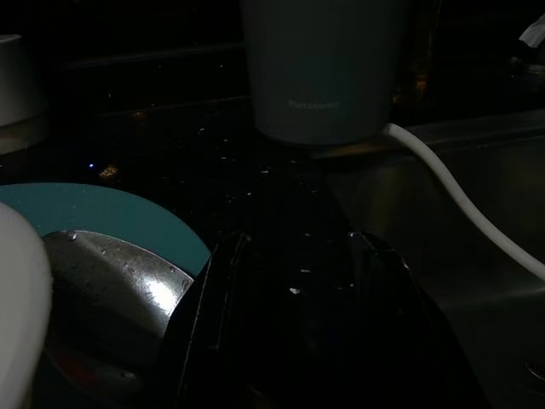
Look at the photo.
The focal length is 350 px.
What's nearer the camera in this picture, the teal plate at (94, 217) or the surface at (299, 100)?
The teal plate at (94, 217).
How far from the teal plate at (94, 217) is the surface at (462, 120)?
Approx. 32.9 cm.
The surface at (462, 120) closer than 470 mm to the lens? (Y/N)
Y.
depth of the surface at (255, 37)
Approx. 24.4 cm.
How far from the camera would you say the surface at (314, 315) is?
Approx. 12.7 cm.
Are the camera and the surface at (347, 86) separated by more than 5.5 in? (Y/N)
Y.
